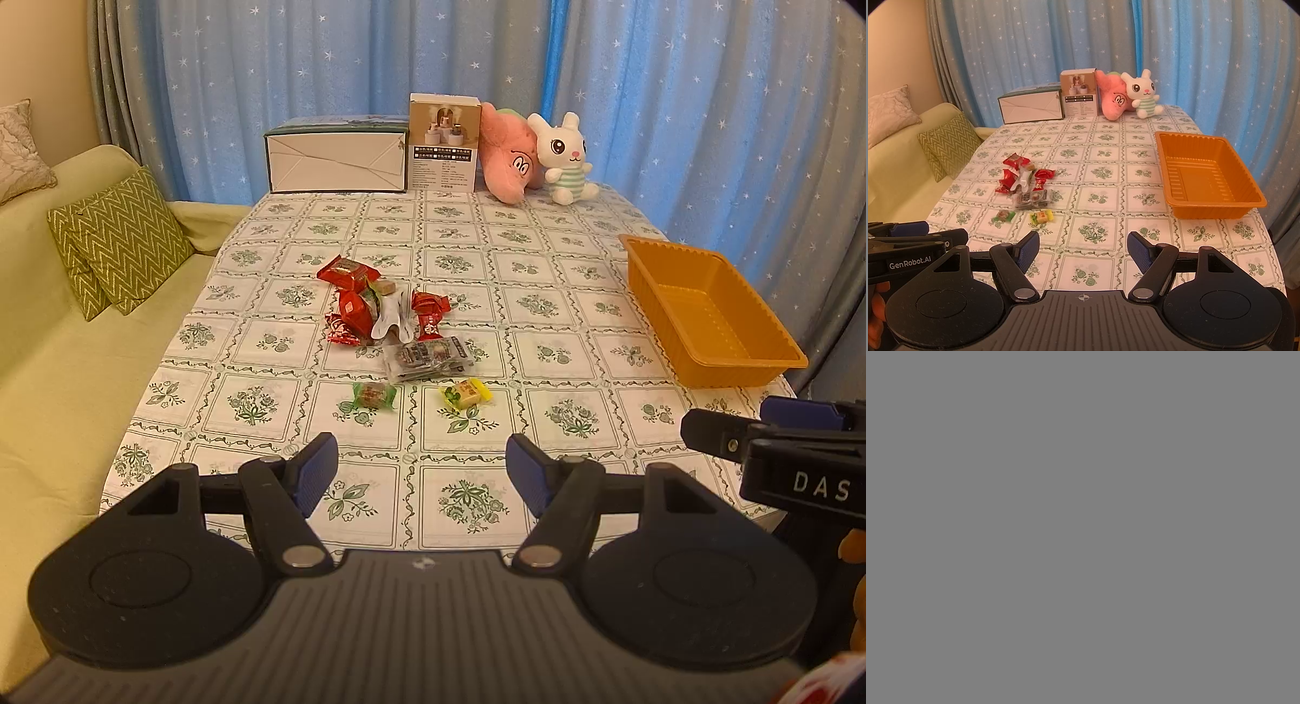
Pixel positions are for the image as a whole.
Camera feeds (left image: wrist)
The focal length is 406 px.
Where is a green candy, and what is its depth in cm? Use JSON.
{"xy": [372, 394], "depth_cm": 35.6}
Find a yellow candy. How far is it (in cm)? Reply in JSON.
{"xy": [465, 393], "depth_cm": 36.5}
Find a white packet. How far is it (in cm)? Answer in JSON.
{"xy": [391, 317], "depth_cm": 42.1}
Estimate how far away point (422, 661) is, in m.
0.039
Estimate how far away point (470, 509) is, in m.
0.290
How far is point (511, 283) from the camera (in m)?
0.524
